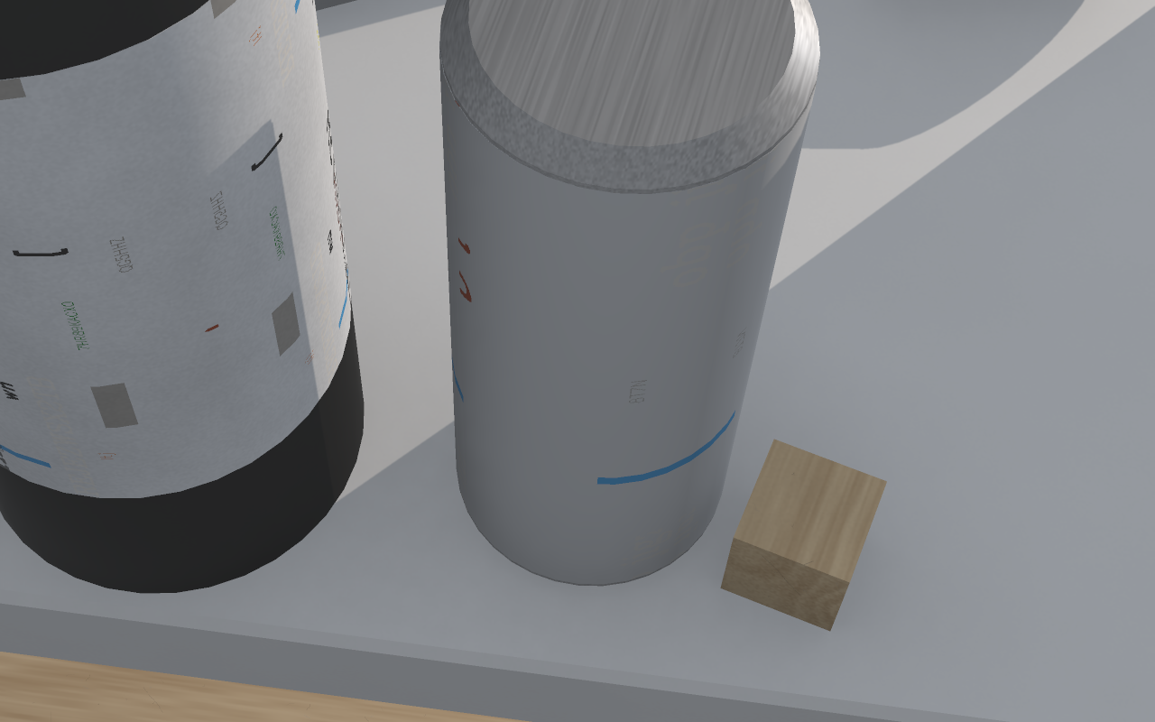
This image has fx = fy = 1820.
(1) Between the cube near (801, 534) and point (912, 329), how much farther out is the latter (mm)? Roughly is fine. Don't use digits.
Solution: Fifty-one millimetres.
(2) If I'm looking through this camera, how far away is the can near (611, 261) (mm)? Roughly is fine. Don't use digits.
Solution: Two hundred fifty-four millimetres.
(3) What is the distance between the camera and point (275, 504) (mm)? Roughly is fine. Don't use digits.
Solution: Three hundred thirty-six millimetres.
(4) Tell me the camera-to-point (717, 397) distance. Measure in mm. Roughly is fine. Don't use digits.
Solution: Three hundred millimetres.
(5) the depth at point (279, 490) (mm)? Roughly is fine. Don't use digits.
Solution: Three hundred thirty-three millimetres.
